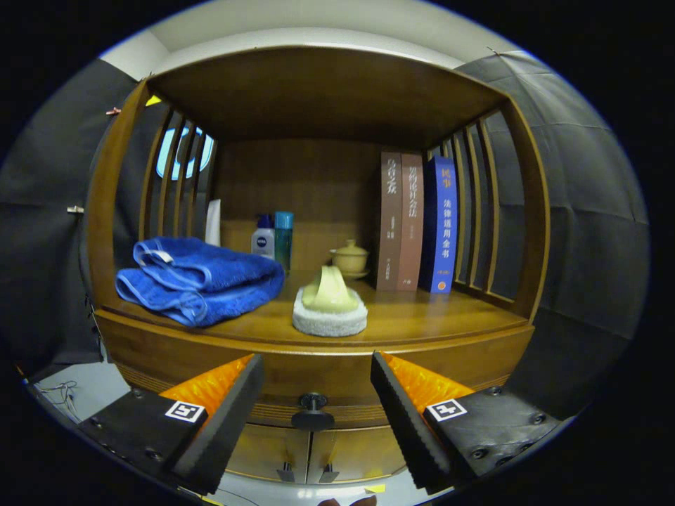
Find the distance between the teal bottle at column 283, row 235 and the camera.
43.2 centimetres
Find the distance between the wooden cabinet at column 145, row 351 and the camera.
15.4 centimetres
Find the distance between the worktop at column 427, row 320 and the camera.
23.6 centimetres
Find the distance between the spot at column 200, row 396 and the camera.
7.2 centimetres
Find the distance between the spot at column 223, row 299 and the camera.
20.8 centimetres
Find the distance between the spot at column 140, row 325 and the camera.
15.7 centimetres
